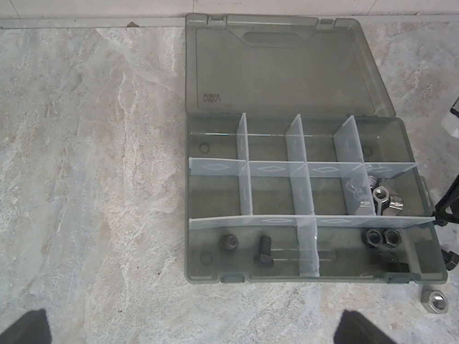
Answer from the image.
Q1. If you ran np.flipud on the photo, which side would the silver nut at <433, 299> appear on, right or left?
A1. right

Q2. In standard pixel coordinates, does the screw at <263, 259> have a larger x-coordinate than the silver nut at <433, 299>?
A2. no

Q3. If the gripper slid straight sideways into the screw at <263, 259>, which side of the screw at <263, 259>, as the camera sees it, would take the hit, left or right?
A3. left

